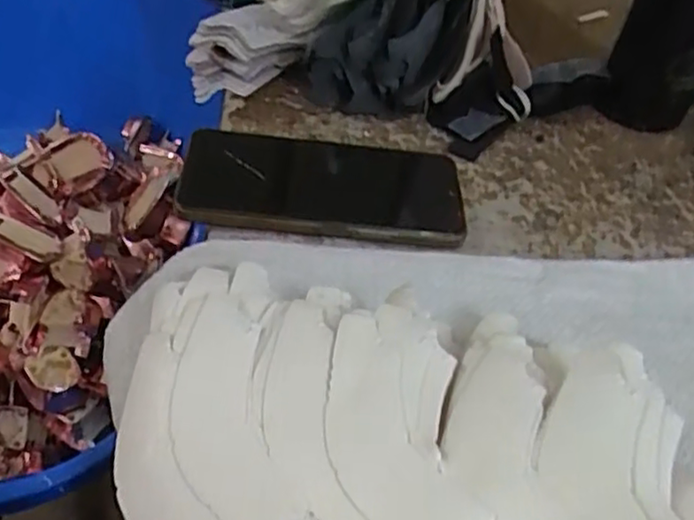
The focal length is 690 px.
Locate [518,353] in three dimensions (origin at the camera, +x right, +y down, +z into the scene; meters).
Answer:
(0.072, 0.040, 0.296)

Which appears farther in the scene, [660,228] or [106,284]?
[106,284]

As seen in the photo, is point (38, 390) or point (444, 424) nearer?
point (444, 424)

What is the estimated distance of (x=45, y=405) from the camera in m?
0.438

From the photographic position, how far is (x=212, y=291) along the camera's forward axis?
1.009ft

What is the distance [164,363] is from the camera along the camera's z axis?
0.285m

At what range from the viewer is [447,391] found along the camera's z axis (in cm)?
27.8

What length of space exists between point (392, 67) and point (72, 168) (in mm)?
289

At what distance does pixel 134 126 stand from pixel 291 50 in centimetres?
34.7

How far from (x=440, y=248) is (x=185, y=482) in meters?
0.193

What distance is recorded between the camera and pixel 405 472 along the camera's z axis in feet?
0.834

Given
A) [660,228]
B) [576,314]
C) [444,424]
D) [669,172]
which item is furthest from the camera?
[669,172]

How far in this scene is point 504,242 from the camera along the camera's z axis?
0.407 metres

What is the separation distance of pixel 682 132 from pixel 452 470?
0.377 m

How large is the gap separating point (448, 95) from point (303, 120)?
0.102 m

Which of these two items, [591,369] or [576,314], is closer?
[591,369]

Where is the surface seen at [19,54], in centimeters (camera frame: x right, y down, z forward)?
(-36.5, -22.9, 75.5)

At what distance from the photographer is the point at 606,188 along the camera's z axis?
1.493ft

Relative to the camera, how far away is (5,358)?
17.98 inches

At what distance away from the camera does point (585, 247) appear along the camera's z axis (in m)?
0.413

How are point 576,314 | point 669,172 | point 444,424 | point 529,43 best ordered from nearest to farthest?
point 444,424 < point 576,314 < point 669,172 < point 529,43

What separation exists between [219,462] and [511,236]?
0.753 feet

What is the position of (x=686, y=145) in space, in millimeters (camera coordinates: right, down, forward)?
(241, -81, 508)
